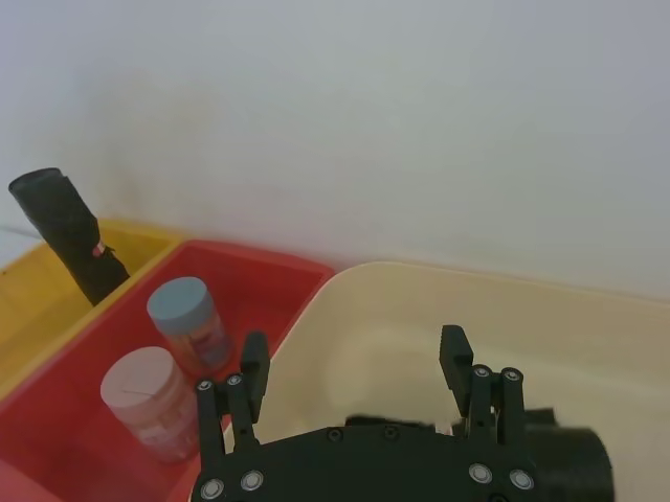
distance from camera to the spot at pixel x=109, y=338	13.7 in
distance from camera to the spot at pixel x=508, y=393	5.5 in
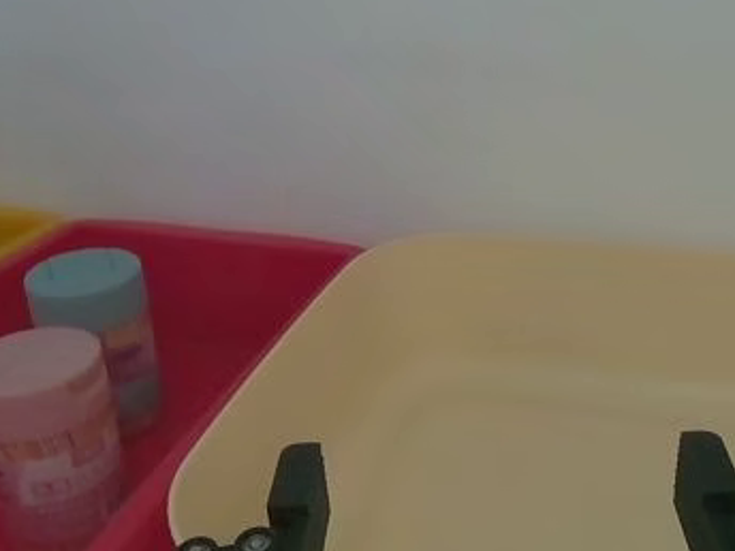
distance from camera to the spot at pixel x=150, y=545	10.3 in
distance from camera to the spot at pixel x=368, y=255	16.0 in
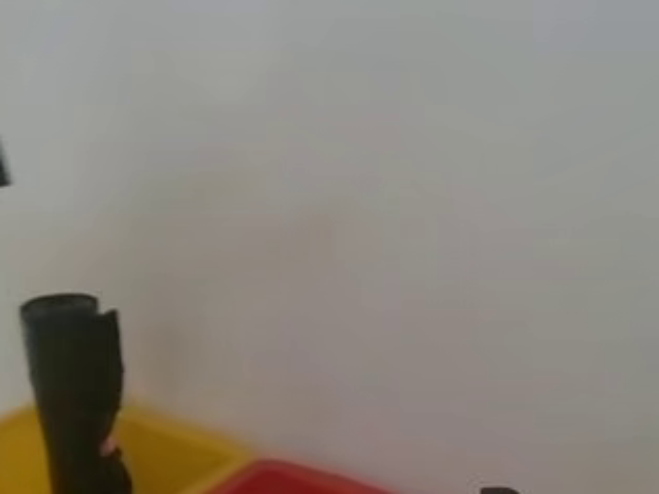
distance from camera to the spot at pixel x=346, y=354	17.3 in
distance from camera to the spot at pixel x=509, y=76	13.9 in
